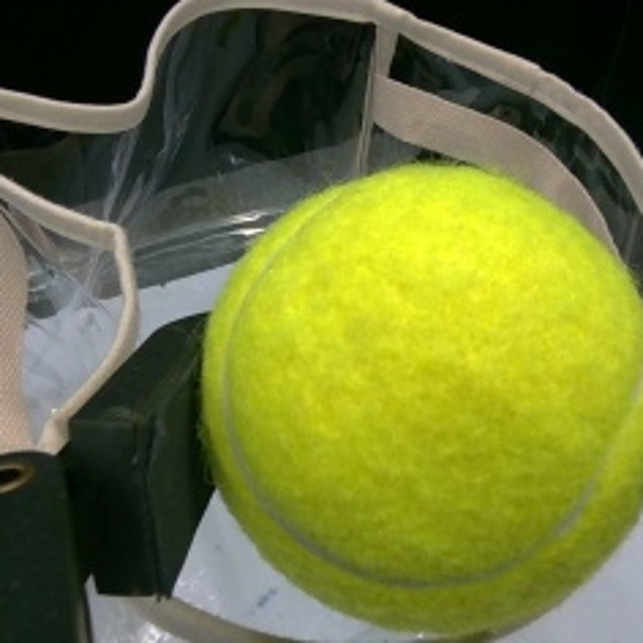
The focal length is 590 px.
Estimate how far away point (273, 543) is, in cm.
7.6
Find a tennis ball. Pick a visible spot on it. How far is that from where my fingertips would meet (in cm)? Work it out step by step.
Where the fingertips would meet: at (416, 349), depth ≈ 11.2 cm
Tennis ball: at (431, 396), depth ≈ 6.5 cm
Forward = object depth - fingertip depth = 6.5 - 11.2 = -4.7 cm
Right of the fingertips ≈ -0.2 cm
Down from the fingertips ≈ 0.2 cm
Total distance = √(forward² + right² + down²) = √((-4.7)² + (-0.2)² + 0.2²) = 4.7 cm
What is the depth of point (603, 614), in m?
0.305
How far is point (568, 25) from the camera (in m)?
1.288
